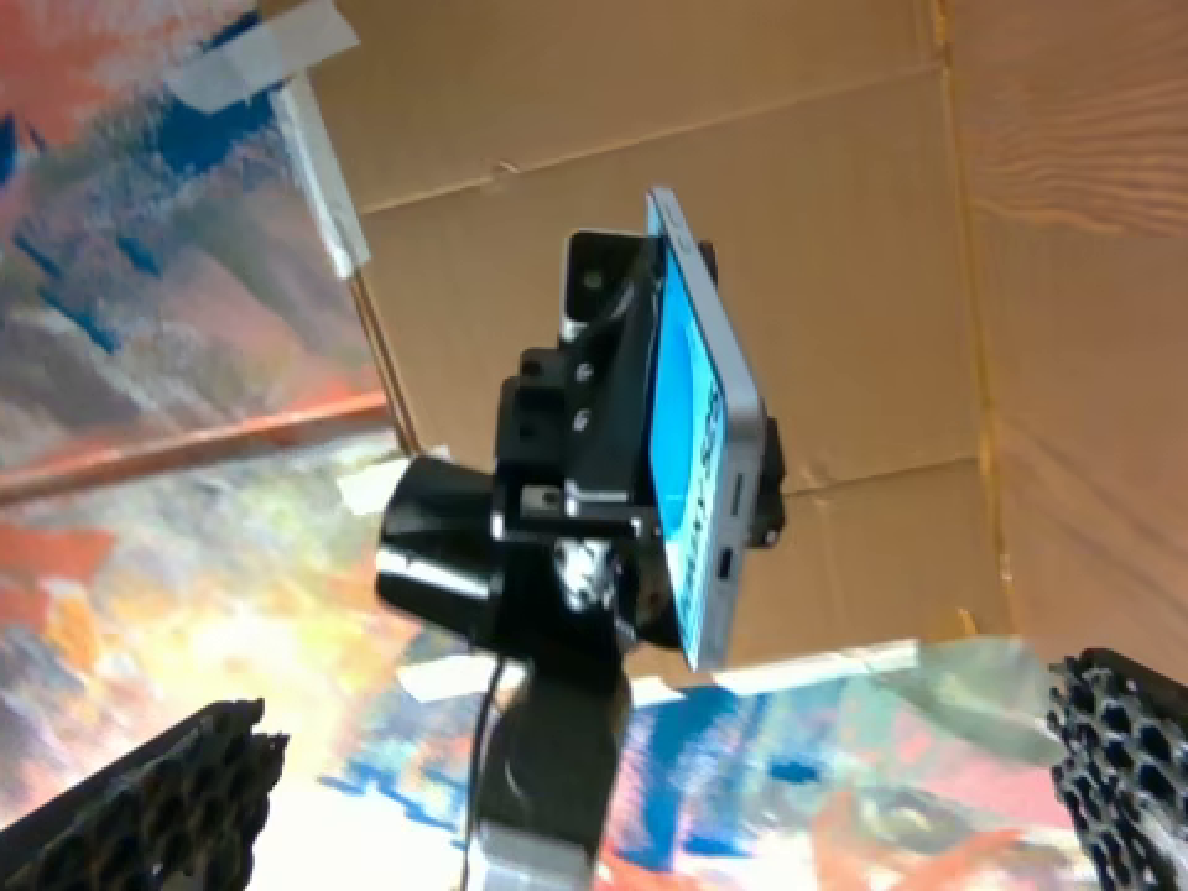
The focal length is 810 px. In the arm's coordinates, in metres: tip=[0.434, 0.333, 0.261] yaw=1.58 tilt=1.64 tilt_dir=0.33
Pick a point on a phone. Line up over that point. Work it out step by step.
Phone: pixel (706, 409)
Where the gripper would land: right of the picture
Error right in the picture: about 0.018 m, after correcting for the viewing angle (in raw pixels, the point is left of the landing spot)
Error up in the picture: about -0.076 m
Picture right, in the arm's axes = (cos(yaw), sin(yaw)) = (cos(1.58), sin(1.58)) = (-0.009, 1.000)
Picture up, in the arm's axes = (-sin(yaw), cos(yaw)) = (-1.000, -0.009)
Move = error right * picture right + error up * picture up = 0.018 * (-0.009, 1.000) + (-0.076) * (-1.000, -0.009) = (0.076, 0.019) m
Target = tip + move = (0.434, 0.333) + (0.076, 0.019) = (0.510, 0.352) m
Length of the move = sqrt(0.076^2 + 0.019^2) = 0.078 m
Lined up to begin with (within 0.02 m)? 0.078 >= 0.02, so no
